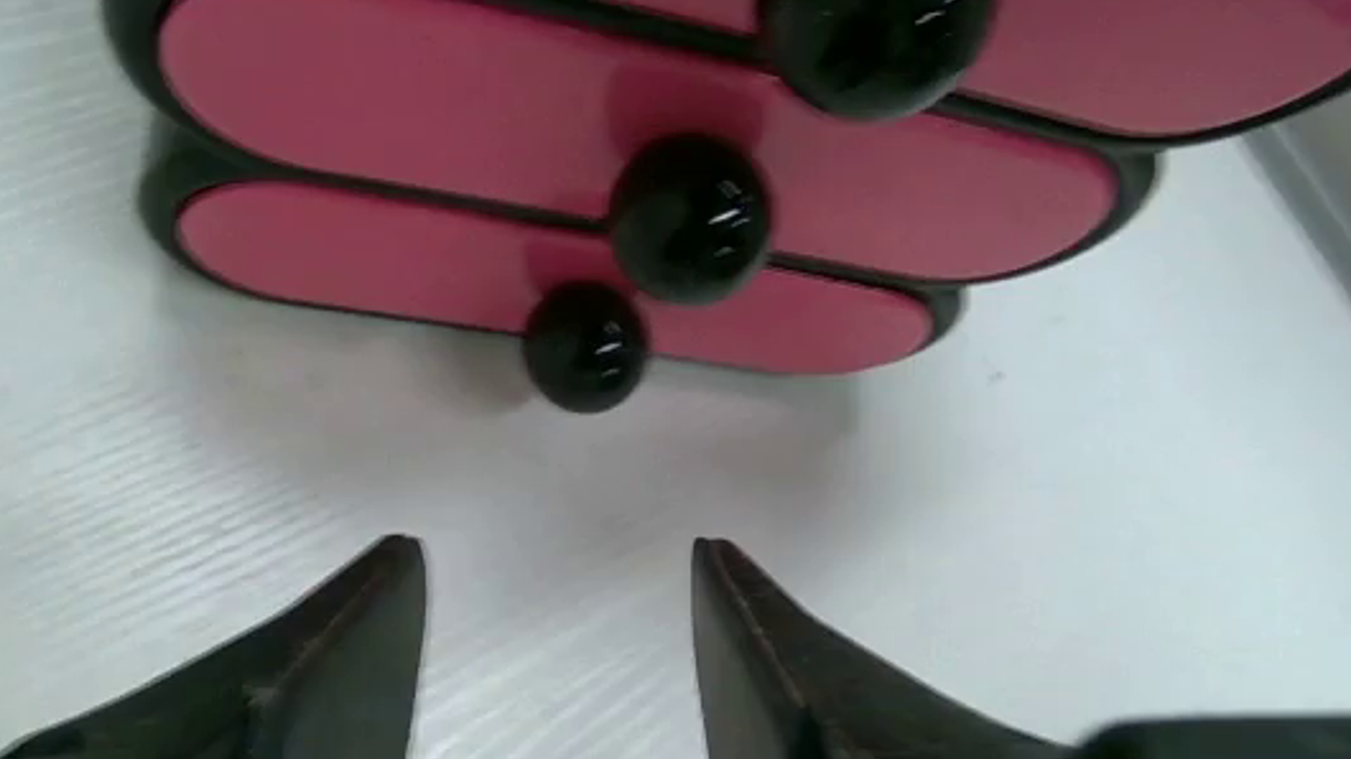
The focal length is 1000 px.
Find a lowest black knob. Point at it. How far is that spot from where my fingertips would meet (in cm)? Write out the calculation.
Where the fingertips would meet: at (556, 556), depth ≈ 14.9 cm
Lowest black knob: at (585, 347), depth ≈ 21.7 cm
Forward = object depth - fingertip depth = 21.7 - 14.9 = 6.8 cm
Right of the fingertips ≈ 0.3 cm
Down from the fingertips ≈ -3.8 cm
Distance = √(forward² + right² + down²) = √(6.8² + 0.3² + (-3.8)²) = 7.8 cm
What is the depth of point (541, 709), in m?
0.236
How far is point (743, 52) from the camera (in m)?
0.153
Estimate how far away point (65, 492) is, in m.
0.215
